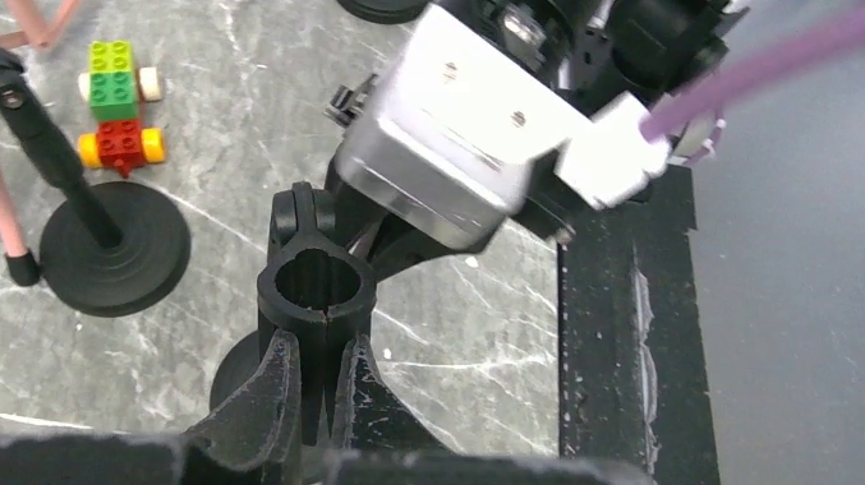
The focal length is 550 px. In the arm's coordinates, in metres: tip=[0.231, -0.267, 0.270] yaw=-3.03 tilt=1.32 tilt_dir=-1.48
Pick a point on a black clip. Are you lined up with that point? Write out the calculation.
Black clip: at (316, 289)
Where the gripper would land, going straight down: (332, 343)
Gap right in the image ≈ -0.005 m
Gap up in the image ≈ 0.017 m
Image right, in the arm's axes = (cos(yaw), sin(yaw)) = (cos(-3.03), sin(-3.03)) = (-0.994, -0.111)
Image up, in the arm's axes = (-sin(yaw), cos(yaw)) = (0.111, -0.994)
Move = gap right × image right + gap up × image up = -0.005 × (-0.994, -0.111) + 0.017 × (0.111, -0.994) = (0.007, -0.016) m
New position = tip + move = (0.231, -0.267) + (0.007, -0.016) = (0.238, -0.283) m
Distance to move = √(0.007² + (-0.016)²) = 0.017 m
Lined up (within 0.02 m)? 0.017 < 0.02, so yes
